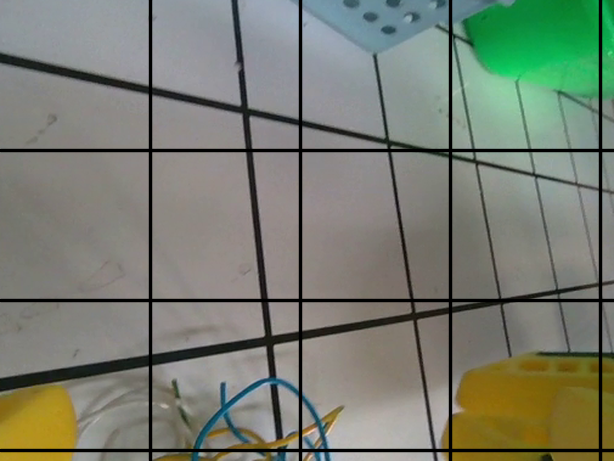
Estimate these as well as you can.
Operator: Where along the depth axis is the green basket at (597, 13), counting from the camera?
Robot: approx. 28.5 centimetres
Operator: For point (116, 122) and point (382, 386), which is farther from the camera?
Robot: point (382, 386)
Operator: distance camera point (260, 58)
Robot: approx. 22.5 centimetres
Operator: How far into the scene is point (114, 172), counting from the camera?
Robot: approx. 16.8 centimetres
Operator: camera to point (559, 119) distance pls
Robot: approx. 48.1 centimetres
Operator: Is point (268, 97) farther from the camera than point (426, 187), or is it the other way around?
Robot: point (426, 187)
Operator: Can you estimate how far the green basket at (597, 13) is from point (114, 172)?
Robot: approx. 28.7 centimetres
